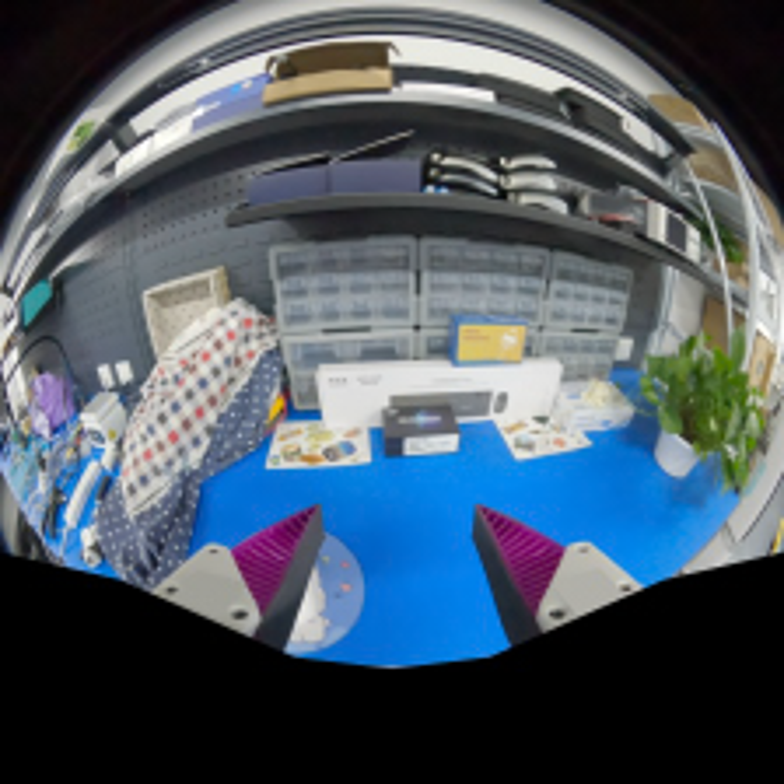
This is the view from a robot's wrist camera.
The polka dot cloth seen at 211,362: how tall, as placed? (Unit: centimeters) 25.0cm.
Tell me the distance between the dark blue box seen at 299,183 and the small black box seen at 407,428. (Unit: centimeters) 48.2cm.
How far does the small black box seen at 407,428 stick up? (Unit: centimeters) 5.4cm.
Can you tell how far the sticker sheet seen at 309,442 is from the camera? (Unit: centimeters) 61.8cm.
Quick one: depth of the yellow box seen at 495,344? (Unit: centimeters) 57.3cm.
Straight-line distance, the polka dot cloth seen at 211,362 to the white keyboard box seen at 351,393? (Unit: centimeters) 28.9cm.
